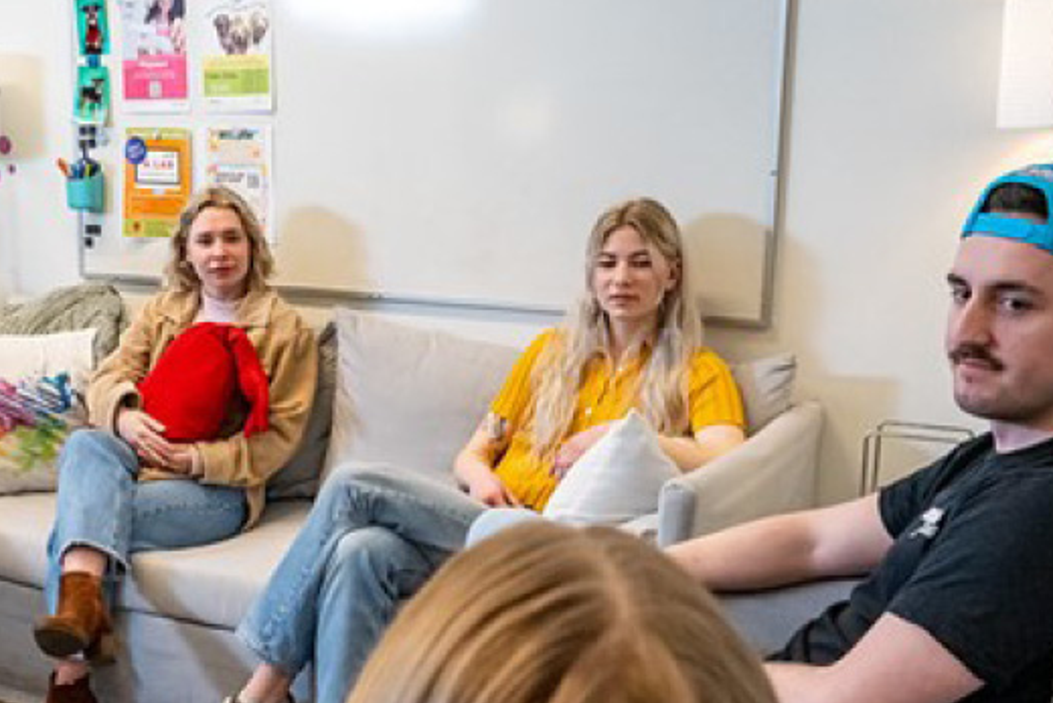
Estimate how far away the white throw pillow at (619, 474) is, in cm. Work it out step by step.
Edges: (644, 418), (551, 519)
Physical span ≈ 23.0 cm
Apparent span = √((644 − 551)² + (519 − 418)²) = 137 px
Focal length ≈ 1460 px
Depth = focal length × physical span / apparent span = 1460 × 23.0 / 137 = 245.1 cm
